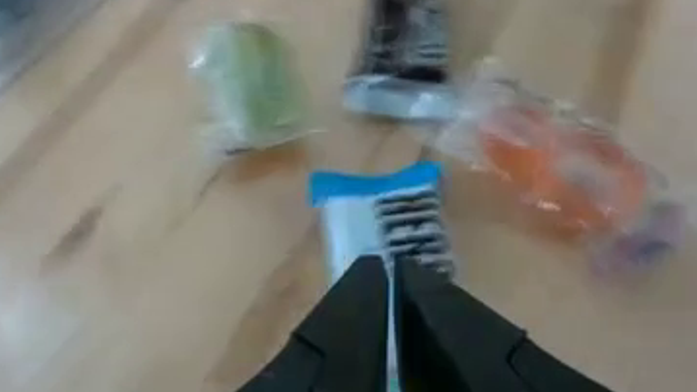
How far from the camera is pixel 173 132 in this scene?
0.197 metres

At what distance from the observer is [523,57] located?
0.627 feet

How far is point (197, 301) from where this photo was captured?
0.515 feet

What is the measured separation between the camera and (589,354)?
13.3cm

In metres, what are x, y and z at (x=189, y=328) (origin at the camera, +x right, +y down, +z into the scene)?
(-0.039, 0.032, 0.153)

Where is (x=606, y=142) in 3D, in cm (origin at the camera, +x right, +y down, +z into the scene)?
(6.8, -1.4, 16.6)

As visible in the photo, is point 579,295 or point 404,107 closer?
point 579,295

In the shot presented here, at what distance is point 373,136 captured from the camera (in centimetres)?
18.1

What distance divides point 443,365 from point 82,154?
15.9 centimetres

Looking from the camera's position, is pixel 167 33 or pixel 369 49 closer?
pixel 369 49

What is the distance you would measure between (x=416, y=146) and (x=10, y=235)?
0.120 metres

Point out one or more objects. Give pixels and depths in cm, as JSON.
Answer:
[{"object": "orange candy", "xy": [560, 173], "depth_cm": 16.2}, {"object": "green candy", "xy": [247, 86], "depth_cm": 19.1}]

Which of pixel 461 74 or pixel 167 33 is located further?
pixel 167 33

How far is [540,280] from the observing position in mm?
145

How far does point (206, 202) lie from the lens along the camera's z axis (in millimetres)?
176

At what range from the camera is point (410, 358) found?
0.295ft

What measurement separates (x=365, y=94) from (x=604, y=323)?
0.088 metres

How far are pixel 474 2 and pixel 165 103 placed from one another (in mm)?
109
